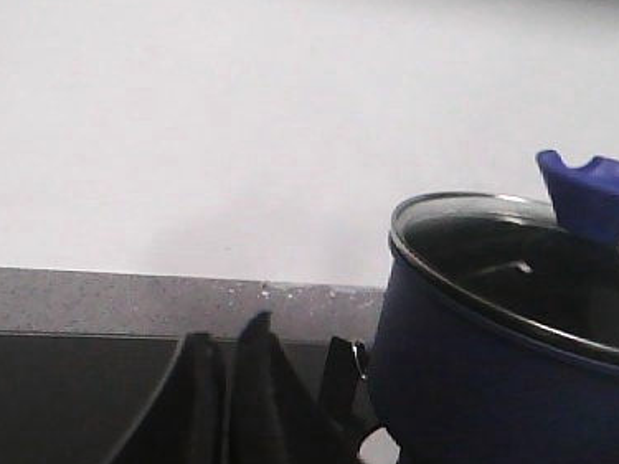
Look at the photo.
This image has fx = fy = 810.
1. Work out which of the surface at (203, 197) and the surface at (482, 352) is closer to the camera.
The surface at (482, 352)
2. Work out which of the surface at (604, 230) and the surface at (53, 52) is closer to the camera.
The surface at (604, 230)
3. Work out which of the surface at (456, 329) and the surface at (264, 98) is closer to the camera.
The surface at (456, 329)
4. In this picture, how far from the camera is the surface at (471, 453) (m)?
0.342 m
5. how far the surface at (471, 453) from the surface at (53, 52)
In m, please.
0.357 m
